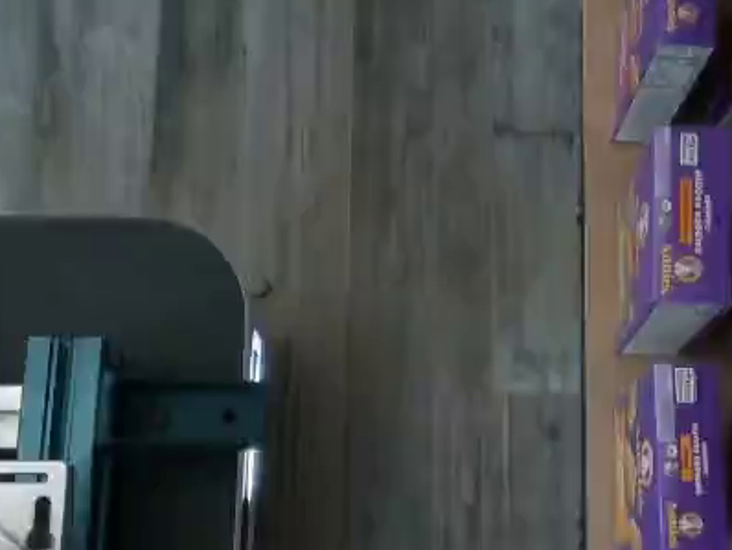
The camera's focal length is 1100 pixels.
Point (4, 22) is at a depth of 119.1 centimetres.
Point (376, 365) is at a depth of 106.9 centimetres.
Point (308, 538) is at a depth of 103.8 centimetres.
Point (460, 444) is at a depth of 104.3 centimetres.
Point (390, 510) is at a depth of 103.6 centimetres.
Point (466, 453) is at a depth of 104.0 centimetres.
